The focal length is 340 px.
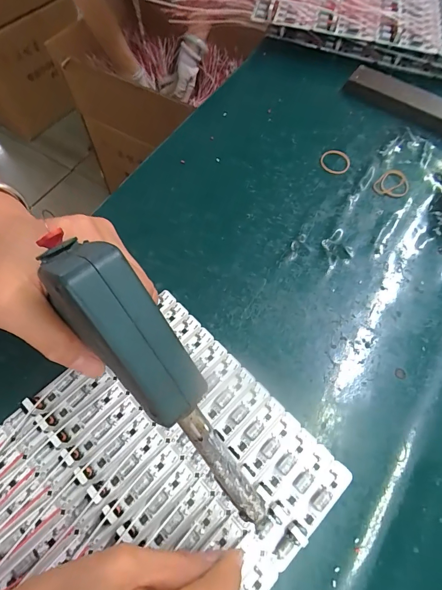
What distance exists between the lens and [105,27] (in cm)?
73.1

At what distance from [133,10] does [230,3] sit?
2.150 ft

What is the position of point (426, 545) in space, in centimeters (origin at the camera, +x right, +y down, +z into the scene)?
(13.0, 15.8, 21.4)

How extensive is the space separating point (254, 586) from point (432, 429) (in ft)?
0.518

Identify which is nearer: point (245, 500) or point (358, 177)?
point (245, 500)

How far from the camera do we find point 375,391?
10.05 inches

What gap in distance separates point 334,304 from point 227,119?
250 millimetres

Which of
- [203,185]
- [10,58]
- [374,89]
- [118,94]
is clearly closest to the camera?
[203,185]

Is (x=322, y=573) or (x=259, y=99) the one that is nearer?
(x=322, y=573)

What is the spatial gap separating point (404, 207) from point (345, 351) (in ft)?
0.552

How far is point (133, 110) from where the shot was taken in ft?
2.373

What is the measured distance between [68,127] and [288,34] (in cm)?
121.8

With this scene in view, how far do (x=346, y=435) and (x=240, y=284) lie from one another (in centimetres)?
14.1

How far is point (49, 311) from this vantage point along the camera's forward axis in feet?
0.580

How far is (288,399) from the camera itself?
0.821ft

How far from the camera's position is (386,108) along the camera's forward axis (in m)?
0.382

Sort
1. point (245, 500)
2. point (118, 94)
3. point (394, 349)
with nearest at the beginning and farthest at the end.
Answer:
1. point (245, 500)
2. point (394, 349)
3. point (118, 94)

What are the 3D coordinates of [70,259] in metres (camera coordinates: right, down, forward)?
(-0.059, -0.014, 0.133)

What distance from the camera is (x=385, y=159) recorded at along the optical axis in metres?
0.363

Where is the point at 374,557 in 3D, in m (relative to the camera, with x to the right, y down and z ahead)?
(0.096, 0.163, 0.210)

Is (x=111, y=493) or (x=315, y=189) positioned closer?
(x=111, y=493)

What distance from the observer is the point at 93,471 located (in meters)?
0.227

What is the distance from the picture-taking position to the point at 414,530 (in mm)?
217
